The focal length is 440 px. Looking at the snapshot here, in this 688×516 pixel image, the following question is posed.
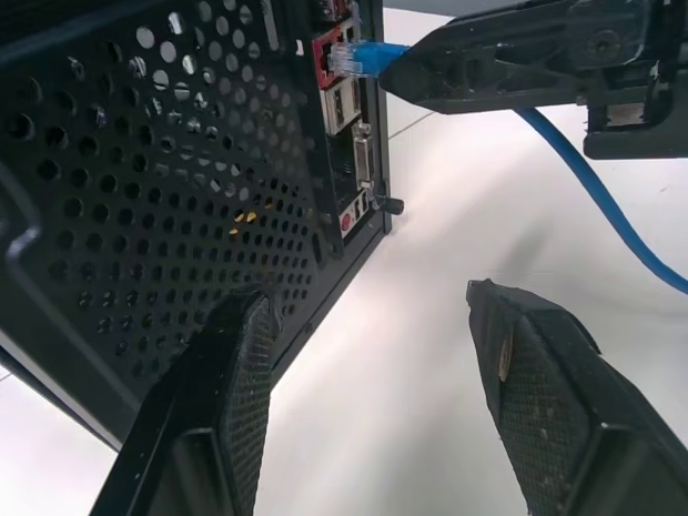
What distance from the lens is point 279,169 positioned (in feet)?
0.55

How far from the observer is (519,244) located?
0.852 feet

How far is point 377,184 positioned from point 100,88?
0.544 ft

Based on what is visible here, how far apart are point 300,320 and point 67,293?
119 millimetres

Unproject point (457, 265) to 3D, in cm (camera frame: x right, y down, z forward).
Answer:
(6.6, 0.5, 25.4)

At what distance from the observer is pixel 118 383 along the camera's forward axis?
128 mm

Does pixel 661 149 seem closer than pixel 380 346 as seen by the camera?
Yes

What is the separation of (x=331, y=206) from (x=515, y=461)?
0.482 feet

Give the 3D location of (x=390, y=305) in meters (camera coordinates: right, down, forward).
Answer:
(0.025, 0.026, 0.238)

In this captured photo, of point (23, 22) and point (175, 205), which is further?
point (175, 205)

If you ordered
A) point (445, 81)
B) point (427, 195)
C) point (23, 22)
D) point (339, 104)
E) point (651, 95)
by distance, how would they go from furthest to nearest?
point (427, 195) > point (339, 104) > point (445, 81) > point (651, 95) > point (23, 22)

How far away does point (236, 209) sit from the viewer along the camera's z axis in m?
0.15

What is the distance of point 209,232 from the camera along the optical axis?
14.4 cm

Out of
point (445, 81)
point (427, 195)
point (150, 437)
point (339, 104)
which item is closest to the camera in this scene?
point (150, 437)

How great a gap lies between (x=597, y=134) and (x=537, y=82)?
0.02 metres

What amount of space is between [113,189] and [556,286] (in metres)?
0.21

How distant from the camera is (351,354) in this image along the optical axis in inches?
8.57

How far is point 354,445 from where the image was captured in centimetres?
18.3

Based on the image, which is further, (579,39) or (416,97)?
(416,97)

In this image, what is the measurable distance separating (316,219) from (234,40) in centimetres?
8.9

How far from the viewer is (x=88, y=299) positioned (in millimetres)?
112

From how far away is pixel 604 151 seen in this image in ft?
0.40

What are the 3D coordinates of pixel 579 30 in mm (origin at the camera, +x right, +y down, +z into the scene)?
(54, -52, 99)
